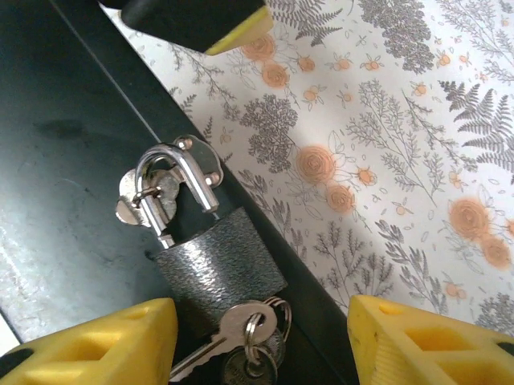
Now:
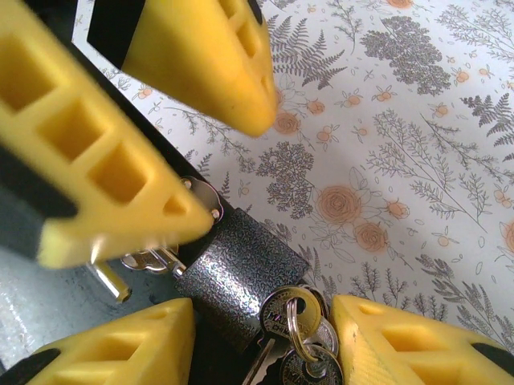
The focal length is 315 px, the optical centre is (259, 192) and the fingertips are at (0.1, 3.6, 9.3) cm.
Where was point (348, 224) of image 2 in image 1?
[321, 185]
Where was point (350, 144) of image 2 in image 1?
[334, 108]
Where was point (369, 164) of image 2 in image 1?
[348, 131]
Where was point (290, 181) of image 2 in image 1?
[272, 135]
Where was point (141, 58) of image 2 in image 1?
out of view
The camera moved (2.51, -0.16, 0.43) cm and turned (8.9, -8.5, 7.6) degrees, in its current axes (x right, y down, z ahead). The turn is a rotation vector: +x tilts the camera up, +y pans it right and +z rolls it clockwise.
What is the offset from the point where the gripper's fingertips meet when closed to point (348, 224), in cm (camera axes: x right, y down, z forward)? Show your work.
In image 1: (321, 185)
Lens distortion: small
Without the rotation = (321, 185) rotated by (-8.9, 8.5, -7.6) degrees = (374, 223)
Parallax in x = 374 - 348 = 26 px
Pixels from centre = 374 - 259 = 115 px
Depth = (focal length × move right - pixels from centre × move ahead) / parallax = (315 × 2.51 - 115 × 0.43) / 26 = (790.65 - 49.45) / 26 = 741.2 / 26 = 28.5 cm
Right of the camera = (x - centre x) × depth / focal length = (348 - 259) × 28.5 / 315 = 8.1 cm
Down from the camera = (y - centre y) × depth / focal length = (224 - 192) × 28.5 / 315 = 2.9 cm
Offset = (right, down, depth) - fingertips = (8.1, 2.9, 28.5) - (0.1, 3.6, 9.3) = (8.0, -0.7, 19.2) cm
If I closed now, would that point be between the fingertips? no
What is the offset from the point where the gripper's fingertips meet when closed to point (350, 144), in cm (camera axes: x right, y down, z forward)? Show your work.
In image 1: (334, 108)
Lens distortion: small
Without the rotation = (334, 108) rotated by (-8.9, 8.5, -7.6) degrees = (373, 144)
Parallax in x = 373 - 350 = 23 px
Pixels from centre = 373 - 259 = 114 px
Depth = (focal length × move right - pixels from centre × move ahead) / parallax = (315 × 2.51 - 114 × 0.43) / 23 = (790.65 - 49.02) / 23 = 741.63 / 23 = 32.2 cm
Right of the camera = (x - centre x) × depth / focal length = (350 - 259) × 32.2 / 315 = 9.3 cm
Down from the camera = (y - centre y) × depth / focal length = (144 - 192) × 32.2 / 315 = -4.9 cm
Offset = (right, down, depth) - fingertips = (9.3, -4.9, 32.2) - (0.1, 3.6, 9.3) = (9.2, -8.5, 22.9) cm
If I closed now, would that point be between the fingertips? no
